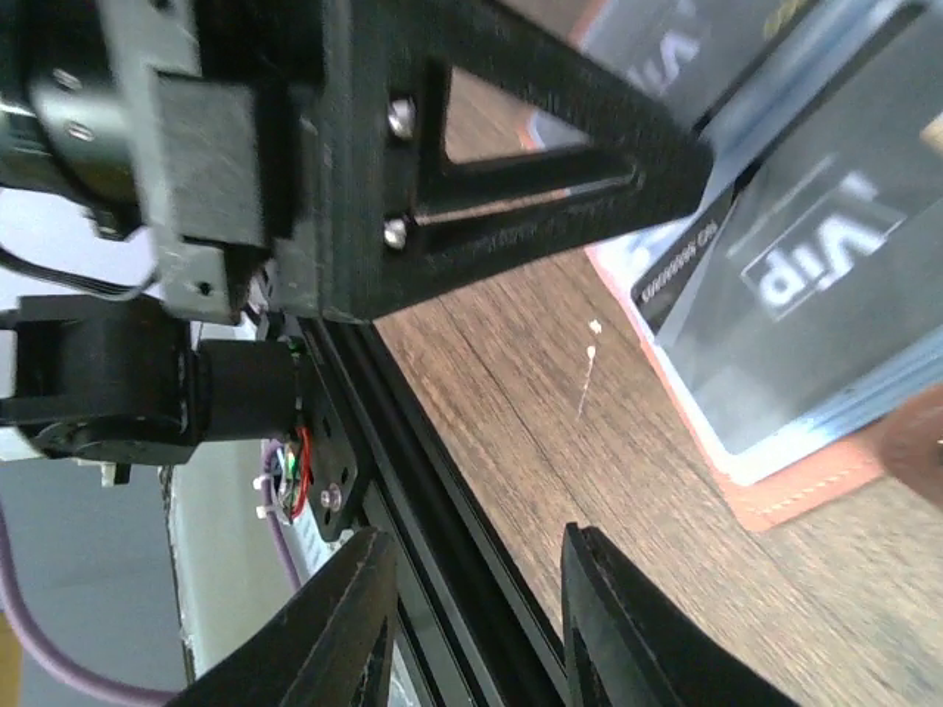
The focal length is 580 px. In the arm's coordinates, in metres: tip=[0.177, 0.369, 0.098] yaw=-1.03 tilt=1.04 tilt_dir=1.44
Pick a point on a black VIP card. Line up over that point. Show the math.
Black VIP card: at (817, 286)
Going straight down, the gripper lands at: (742, 516)
Error right in the image ≈ 0.026 m
Error up in the image ≈ 0.052 m
Image right, in the arm's axes = (cos(yaw), sin(yaw)) = (cos(-1.03), sin(-1.03)) = (0.515, -0.857)
Image up, in the arm's axes = (-sin(yaw), cos(yaw)) = (0.857, 0.515)
Move = error right · image right + error up · image up = 0.026 · (0.515, -0.857) + 0.052 · (0.857, 0.515) = (0.058, 0.004) m
Target = tip + move = (0.177, 0.369) + (0.058, 0.004) = (0.235, 0.373) m
Distance to move = √(0.058² + 0.004²) = 0.058 m
Lined up before moving (within 0.02 m)? 0.058 ≥ 0.02, so no
